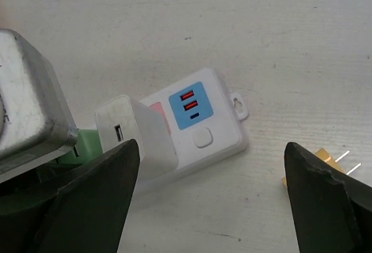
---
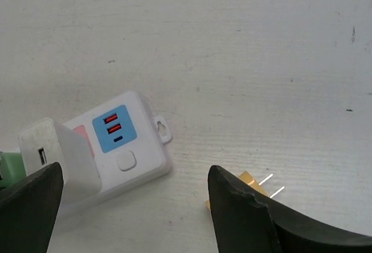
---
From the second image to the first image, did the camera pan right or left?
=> Left
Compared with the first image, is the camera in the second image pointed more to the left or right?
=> Right
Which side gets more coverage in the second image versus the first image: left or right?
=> Right
